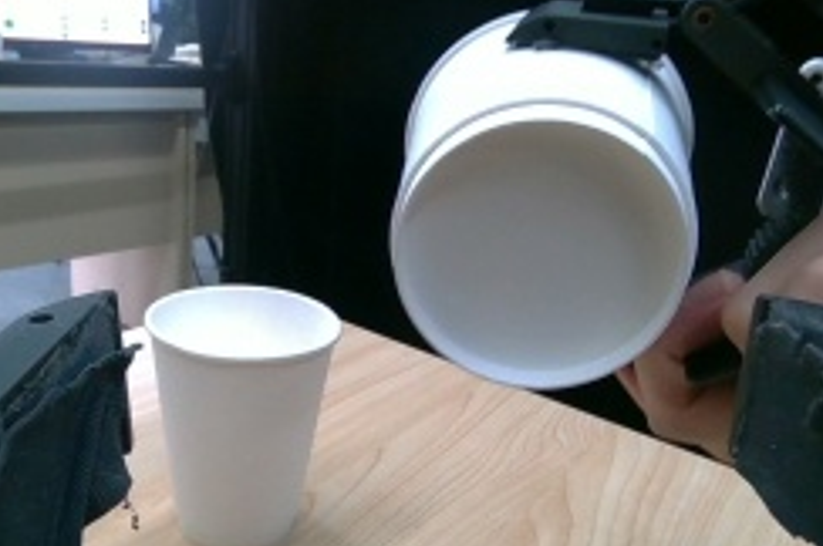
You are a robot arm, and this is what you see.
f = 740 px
(1) For a two-finger grasp, how wide is the tilted white cup at (548, 203) (m)? Leave out the unit.
Solution: 0.058
(2) Estimate the distance between the camera and the upright paper cup at (241, 412). [m] Leave out the unit.
Solution: 0.313
(3) Please tell me the depth of the tilted white cup at (548, 203) as seen from the camera. [m] Leave out the unit.
Solution: 0.144
